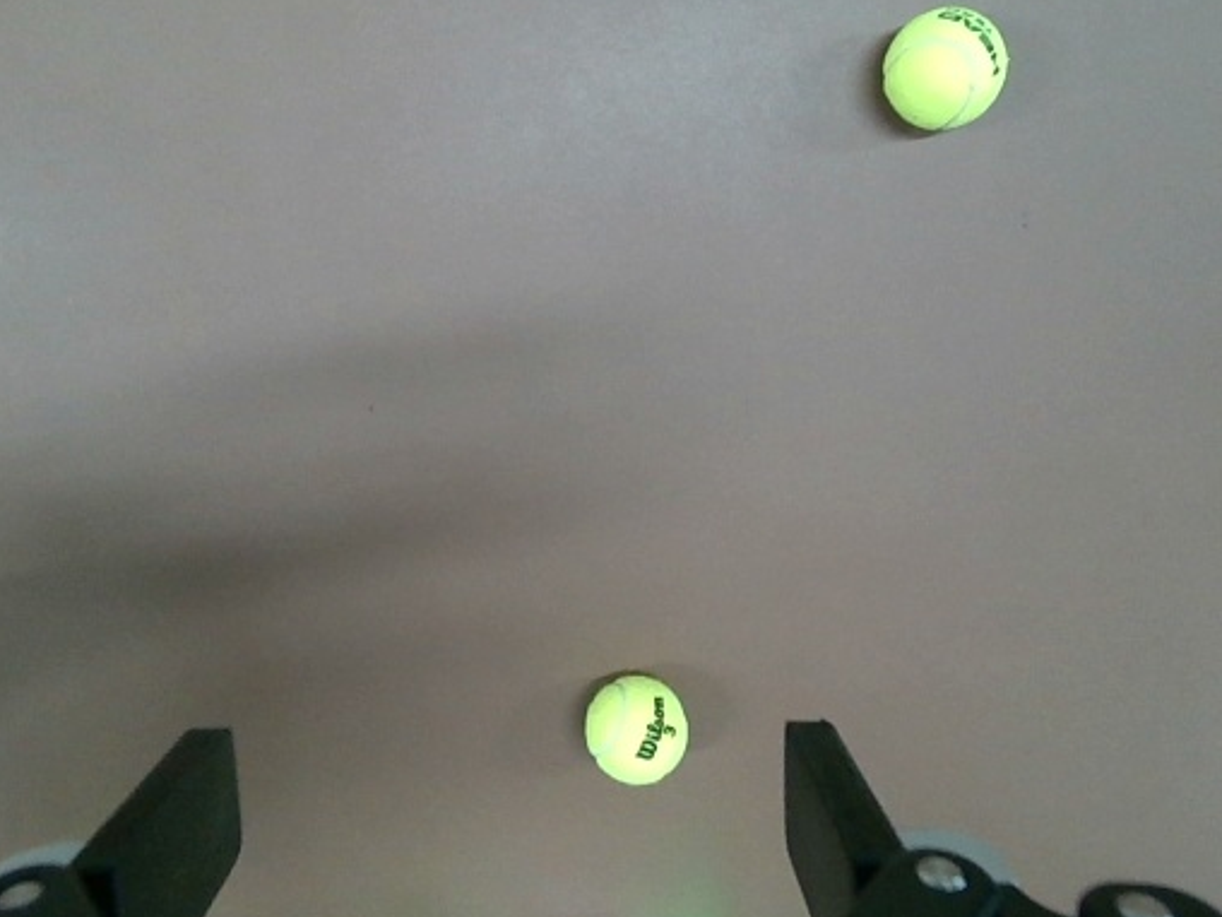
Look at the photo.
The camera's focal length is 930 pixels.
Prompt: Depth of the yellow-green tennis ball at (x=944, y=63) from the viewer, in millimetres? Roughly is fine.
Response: About 512 mm.

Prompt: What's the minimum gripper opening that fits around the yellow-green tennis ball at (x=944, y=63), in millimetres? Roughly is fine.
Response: About 66 mm.

